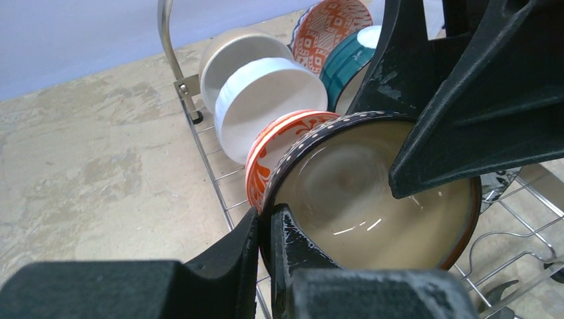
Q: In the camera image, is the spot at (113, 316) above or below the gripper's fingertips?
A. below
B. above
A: A
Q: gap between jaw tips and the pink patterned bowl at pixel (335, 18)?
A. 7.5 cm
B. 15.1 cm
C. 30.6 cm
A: C
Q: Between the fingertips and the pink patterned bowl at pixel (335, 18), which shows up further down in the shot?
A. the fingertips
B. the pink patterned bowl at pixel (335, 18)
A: A
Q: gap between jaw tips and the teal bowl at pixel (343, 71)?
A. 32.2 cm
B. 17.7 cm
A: B
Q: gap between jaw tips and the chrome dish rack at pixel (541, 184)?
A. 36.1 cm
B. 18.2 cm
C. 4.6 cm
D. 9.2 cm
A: A
